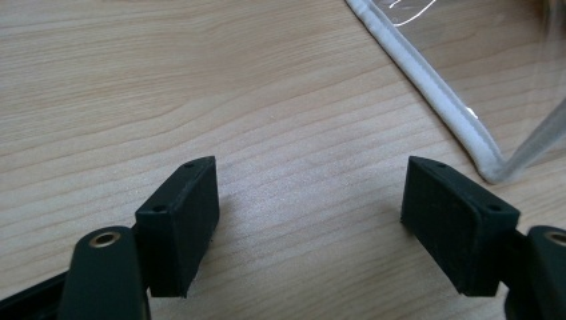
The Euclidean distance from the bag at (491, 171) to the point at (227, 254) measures 10.7 cm.
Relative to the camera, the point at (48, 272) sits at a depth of 9.8 cm.
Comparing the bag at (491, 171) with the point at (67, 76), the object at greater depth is the point at (67, 76).
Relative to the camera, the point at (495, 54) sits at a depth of 15.0 cm.
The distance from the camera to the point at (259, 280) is 9.7 cm.
